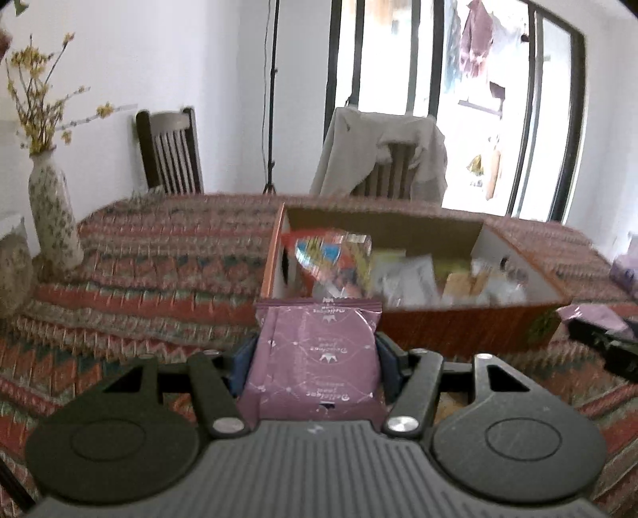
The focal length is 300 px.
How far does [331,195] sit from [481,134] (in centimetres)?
325.4

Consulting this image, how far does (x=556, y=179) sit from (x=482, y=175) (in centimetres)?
150.9

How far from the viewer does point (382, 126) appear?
1.101 m

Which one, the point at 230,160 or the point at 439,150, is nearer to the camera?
the point at 439,150

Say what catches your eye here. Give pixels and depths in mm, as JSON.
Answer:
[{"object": "shiny foil bag", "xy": [331, 259], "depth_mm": 304}, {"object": "purple snack packet", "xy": [315, 359], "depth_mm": 122}]

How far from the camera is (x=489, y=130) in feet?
10.509

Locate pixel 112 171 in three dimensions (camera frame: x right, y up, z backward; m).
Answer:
(-0.523, 0.242, -0.602)

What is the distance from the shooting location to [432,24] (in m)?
1.484

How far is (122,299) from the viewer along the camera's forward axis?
30.9 cm

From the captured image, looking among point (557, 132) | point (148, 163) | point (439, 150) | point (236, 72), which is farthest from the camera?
point (557, 132)

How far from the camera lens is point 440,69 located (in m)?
1.637

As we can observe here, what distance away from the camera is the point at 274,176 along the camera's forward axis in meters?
1.829

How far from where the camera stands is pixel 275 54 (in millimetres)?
1367

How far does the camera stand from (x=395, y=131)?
1.102 metres

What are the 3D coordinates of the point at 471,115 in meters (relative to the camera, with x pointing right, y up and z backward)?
(1.994, 1.937, -3.109)

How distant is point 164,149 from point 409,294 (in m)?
0.861

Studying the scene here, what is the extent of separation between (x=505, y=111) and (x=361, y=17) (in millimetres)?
2715

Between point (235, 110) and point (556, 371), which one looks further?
point (235, 110)
